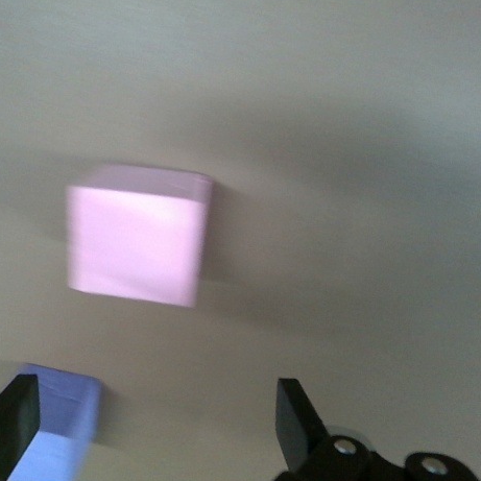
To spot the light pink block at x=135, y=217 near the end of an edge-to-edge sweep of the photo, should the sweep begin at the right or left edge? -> Right
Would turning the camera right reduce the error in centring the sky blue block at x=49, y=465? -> No
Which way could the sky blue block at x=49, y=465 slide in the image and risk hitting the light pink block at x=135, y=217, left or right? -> Right
